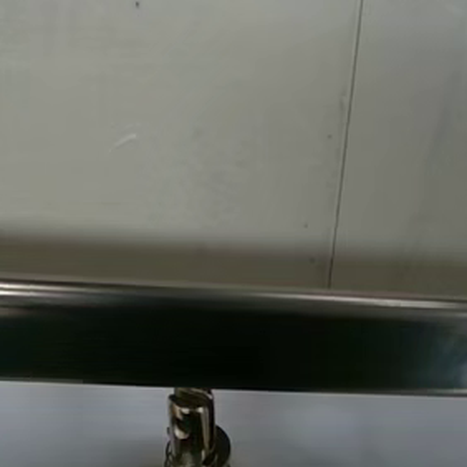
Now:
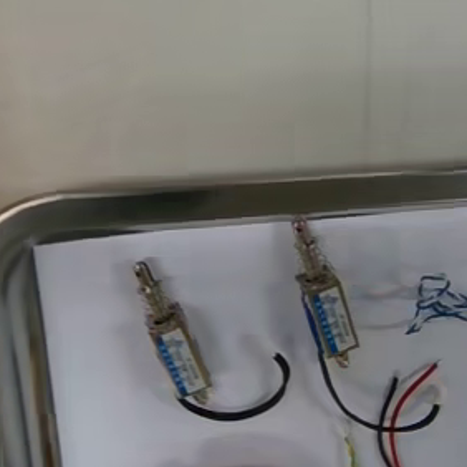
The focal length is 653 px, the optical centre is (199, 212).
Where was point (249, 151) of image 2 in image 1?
[51, 195]
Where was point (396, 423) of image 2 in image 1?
out of view
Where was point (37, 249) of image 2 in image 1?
out of view
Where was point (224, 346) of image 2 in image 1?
out of view
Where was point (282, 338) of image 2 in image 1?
out of view
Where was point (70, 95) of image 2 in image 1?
out of view
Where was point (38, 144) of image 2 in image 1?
out of view
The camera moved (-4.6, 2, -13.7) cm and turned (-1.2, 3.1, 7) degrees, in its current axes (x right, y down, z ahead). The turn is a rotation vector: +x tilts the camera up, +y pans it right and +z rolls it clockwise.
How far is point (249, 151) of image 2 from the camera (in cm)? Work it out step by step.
In image 1: (51, 195)
Lens distortion: small
Corrected for the turn = (51, 195) rotated by (1.2, -3.1, -7) degrees = (12, 202)
Shift in x = 12 − 249 = -237 px
Pixels from centre = 12 − 199 = -187 px
Depth = (focal length × move right − pixels from centre × move ahead) ÷ shift = (653 × (-4.6) − (-187) × (-13.7)) ÷ (-237) = (-3003.8 − 2561.9) ÷ (-237) = -5565.7 ÷ (-237) = 23.5 cm
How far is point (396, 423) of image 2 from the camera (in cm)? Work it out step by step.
In image 1: out of view, so can't triangulate
Depth by eye ≈ 27.5 cm
